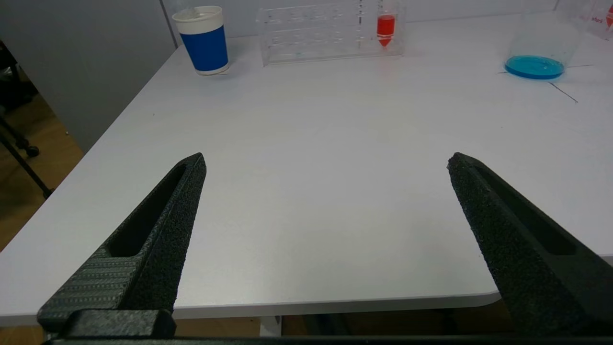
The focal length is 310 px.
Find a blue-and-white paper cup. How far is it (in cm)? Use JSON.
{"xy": [203, 38], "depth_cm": 48.8}
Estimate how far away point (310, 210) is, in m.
0.280
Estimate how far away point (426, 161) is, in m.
0.317
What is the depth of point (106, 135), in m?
0.412
